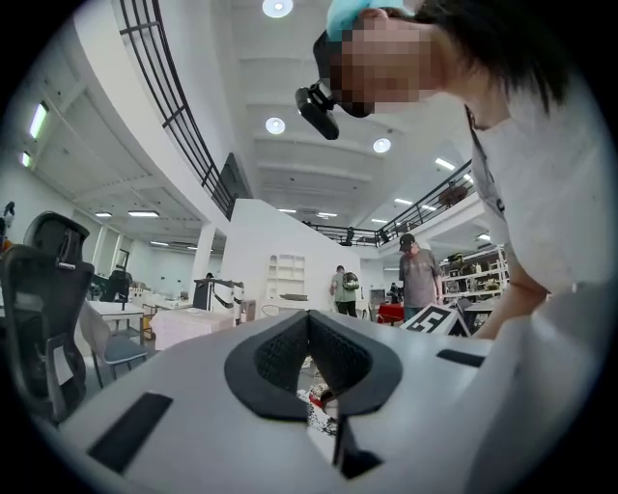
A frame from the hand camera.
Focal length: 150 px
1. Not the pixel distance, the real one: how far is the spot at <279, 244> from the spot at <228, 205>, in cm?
Around 218.8 centimetres.
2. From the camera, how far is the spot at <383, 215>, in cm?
Roughly 736.0 centimetres from the viewpoint.
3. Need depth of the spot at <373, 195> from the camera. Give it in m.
6.414 metres, roughly.
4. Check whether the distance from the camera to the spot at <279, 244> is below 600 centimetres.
Yes
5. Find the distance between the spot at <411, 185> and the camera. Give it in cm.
536.3 centimetres, roughly.
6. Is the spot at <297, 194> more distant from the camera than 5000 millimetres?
Yes
